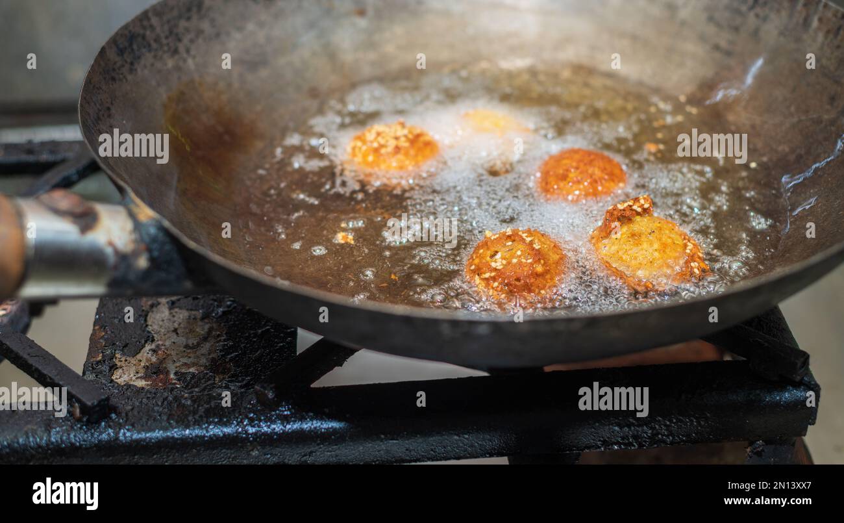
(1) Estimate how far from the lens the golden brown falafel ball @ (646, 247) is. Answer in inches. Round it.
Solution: 18 inches
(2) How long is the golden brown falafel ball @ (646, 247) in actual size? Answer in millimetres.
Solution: 50 millimetres
